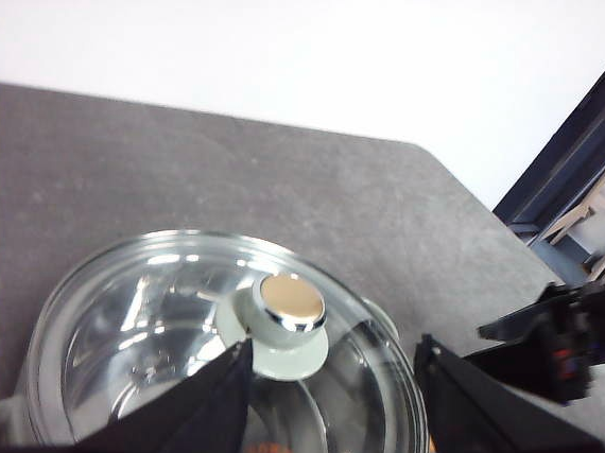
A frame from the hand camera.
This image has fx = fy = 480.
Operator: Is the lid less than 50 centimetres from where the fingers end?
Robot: Yes.
